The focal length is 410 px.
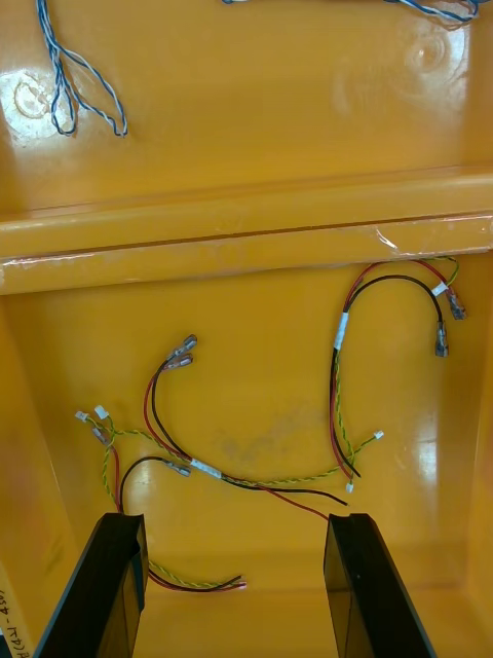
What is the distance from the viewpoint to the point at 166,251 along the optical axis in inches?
6.97

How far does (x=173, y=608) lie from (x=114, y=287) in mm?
262

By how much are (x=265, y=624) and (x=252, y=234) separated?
29.6 cm

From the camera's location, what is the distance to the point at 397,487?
0.289 metres

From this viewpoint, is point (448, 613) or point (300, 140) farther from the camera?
point (448, 613)

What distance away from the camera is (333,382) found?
263 mm

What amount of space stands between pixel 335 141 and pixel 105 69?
127 millimetres

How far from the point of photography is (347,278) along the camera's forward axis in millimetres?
242

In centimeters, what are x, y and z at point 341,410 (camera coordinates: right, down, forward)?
(6.9, 5.5, 27.0)

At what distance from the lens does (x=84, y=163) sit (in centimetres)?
22.5

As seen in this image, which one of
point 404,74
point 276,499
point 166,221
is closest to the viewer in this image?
point 166,221

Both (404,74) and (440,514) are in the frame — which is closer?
(404,74)

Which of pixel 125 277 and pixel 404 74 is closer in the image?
pixel 125 277

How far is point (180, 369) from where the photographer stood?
264 mm

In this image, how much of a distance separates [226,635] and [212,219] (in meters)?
0.305

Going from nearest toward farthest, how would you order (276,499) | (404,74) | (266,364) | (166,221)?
(166,221) → (404,74) → (266,364) → (276,499)

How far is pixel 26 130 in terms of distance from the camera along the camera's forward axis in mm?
220

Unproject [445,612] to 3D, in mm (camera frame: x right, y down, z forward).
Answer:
(155, 211, 299)

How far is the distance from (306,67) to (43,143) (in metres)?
0.147

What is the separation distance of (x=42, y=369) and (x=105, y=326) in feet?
0.181

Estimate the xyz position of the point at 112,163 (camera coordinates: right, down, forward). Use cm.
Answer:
(-7.0, -9.1, 22.4)

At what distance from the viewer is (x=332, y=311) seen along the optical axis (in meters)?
0.249

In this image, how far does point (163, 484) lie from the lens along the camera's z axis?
11.56 inches
